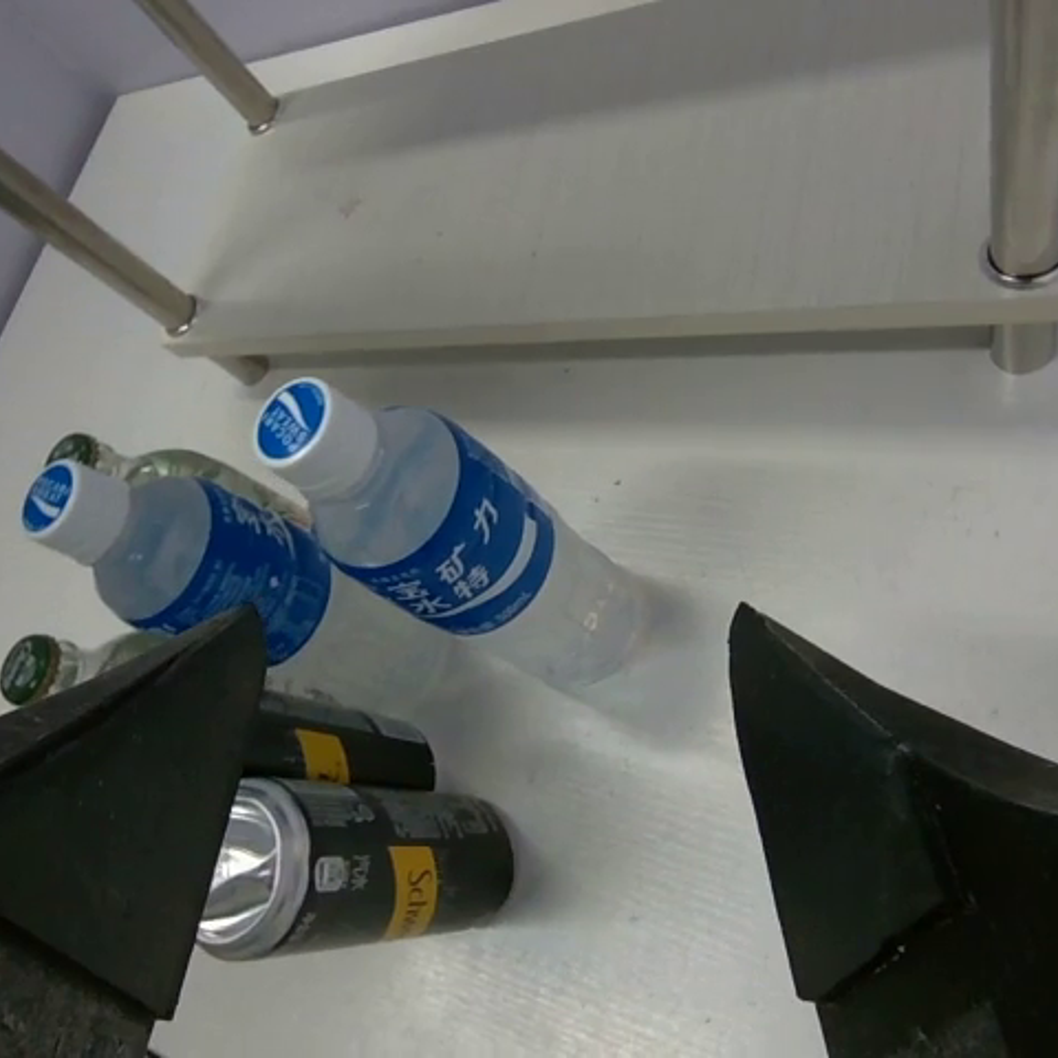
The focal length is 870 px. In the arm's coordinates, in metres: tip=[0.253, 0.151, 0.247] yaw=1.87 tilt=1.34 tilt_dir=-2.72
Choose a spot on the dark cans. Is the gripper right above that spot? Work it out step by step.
Dark cans: pixel (351, 867)
Where the gripper would land: (796, 798)
Gap right in the picture ~ -0.120 m
Gap up in the picture ~ -0.029 m
Picture right, in the arm's axes = (cos(yaw), sin(yaw)) = (cos(1.87), sin(1.87)) = (-0.295, 0.956)
Picture up, in the arm's axes = (-sin(yaw), cos(yaw)) = (-0.956, -0.295)
Move = gap right * picture right + gap up * picture up = -0.120 * (-0.295, 0.956) + (-0.029) * (-0.956, -0.295) = (0.063, -0.106) m
Target = tip + move = (0.253, 0.151) + (0.063, -0.106) = (0.316, 0.045) m
Length of the move = sqrt(0.063**2 + (-0.106)**2) = 0.123 m
Lined up (within 0.02 m)? 0.123 >= 0.02, so no
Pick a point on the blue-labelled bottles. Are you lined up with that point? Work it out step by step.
Blue-labelled bottles: pixel (439, 541)
Where the gripper would land: (796, 798)
Gap right in the picture ~ -0.066 m
Gap up in the picture ~ 0.061 m
Picture right, in the arm's axes = (cos(yaw), sin(yaw)) = (cos(1.87), sin(1.87)) = (-0.295, 0.956)
Picture up, in the arm's axes = (-sin(yaw), cos(yaw)) = (-0.956, -0.295)
Move = gap right * picture right + gap up * picture up = -0.066 * (-0.295, 0.956) + 0.061 * (-0.956, -0.295) = (-0.039, -0.081) m
Target = tip + move = (0.253, 0.151) + (-0.039, -0.081) = (0.214, 0.070) m
Length of the move = sqrt((-0.039)**2 + (-0.081)**2) = 0.090 m
Lined up (within 0.02 m)? 0.090 >= 0.02, so no
